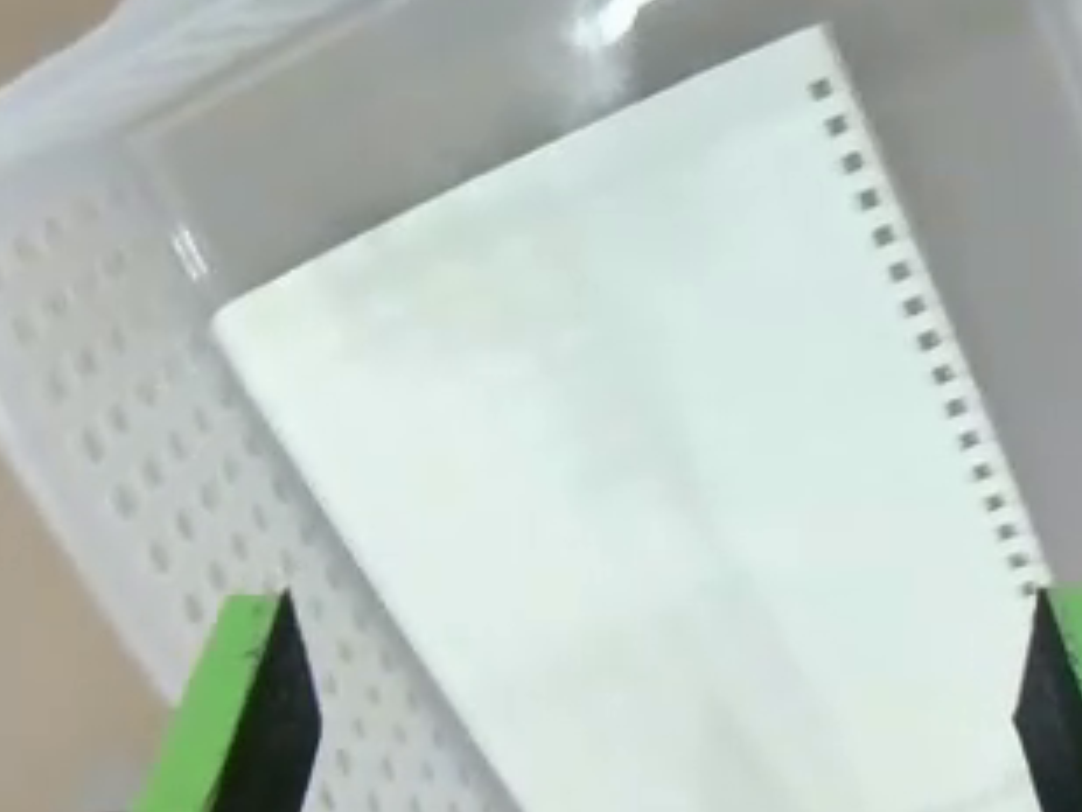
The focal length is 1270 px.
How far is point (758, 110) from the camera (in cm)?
24.8
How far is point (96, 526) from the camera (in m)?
0.201
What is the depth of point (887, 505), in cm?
27.5
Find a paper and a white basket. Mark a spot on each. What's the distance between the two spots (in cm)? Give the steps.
Paper: pixel (635, 425), depth: about 26.9 cm
White basket: pixel (75, 229), depth: about 22.4 cm
Offset across the image: about 11.4 cm
Depth offset = 26.9 - 22.4 = 4.5 cm
Straight-line distance = sqrt(offset across the image^2 + depth offset^2) = sqrt(11.4^2 + 4.5^2) = 12.3 cm
